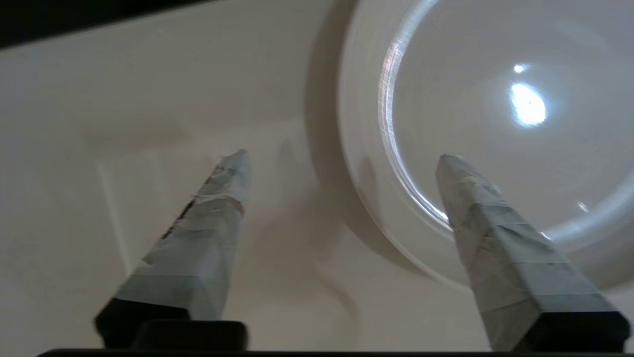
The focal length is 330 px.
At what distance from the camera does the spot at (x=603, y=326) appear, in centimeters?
Looks like 6.3cm.
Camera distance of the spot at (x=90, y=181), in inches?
Roughly 7.1in from the viewpoint.
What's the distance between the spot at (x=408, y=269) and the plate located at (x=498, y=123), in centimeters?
Just about 9.4cm.
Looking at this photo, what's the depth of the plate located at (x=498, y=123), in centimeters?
The camera is 17.4cm from the plate located at (x=498, y=123).
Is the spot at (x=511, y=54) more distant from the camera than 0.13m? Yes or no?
yes
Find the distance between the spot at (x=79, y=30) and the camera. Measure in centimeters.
16.8cm from the camera.
